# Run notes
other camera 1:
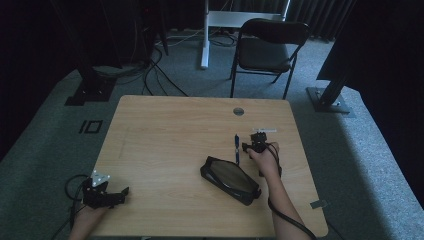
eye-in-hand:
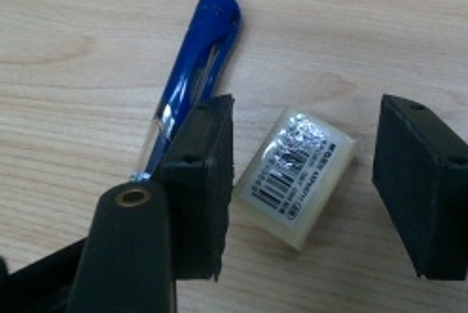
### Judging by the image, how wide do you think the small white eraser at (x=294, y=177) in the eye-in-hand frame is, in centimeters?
2.2

